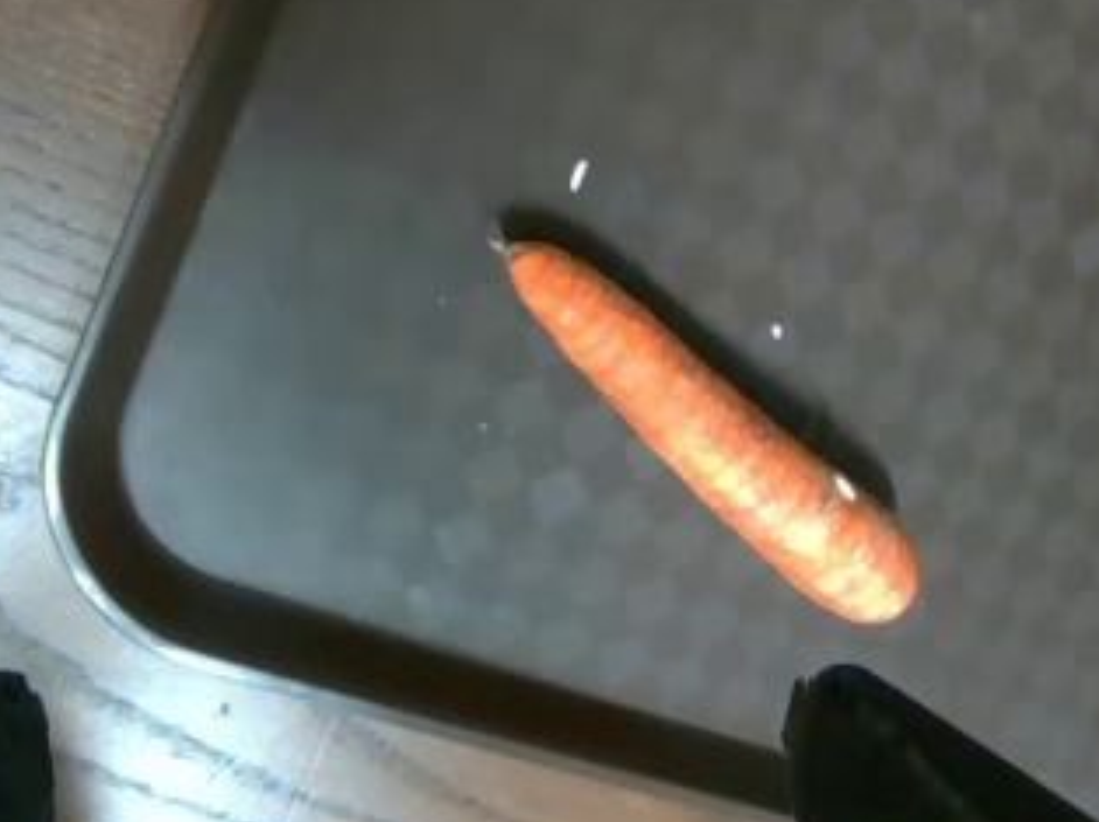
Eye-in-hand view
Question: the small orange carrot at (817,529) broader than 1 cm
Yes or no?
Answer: yes

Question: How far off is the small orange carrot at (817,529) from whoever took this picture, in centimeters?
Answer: 25.9 cm

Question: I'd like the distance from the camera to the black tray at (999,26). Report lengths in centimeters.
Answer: 26.5 cm

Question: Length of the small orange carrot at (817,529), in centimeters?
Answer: 13.0 cm

